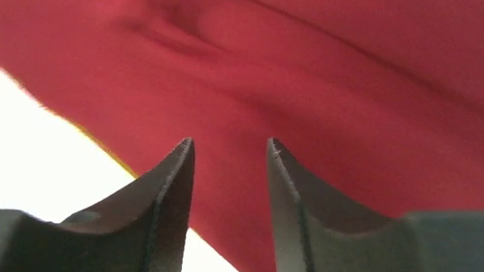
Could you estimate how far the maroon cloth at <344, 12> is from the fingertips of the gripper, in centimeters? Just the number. 7.6
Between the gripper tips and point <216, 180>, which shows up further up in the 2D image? the gripper tips
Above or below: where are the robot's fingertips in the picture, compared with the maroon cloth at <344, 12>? below
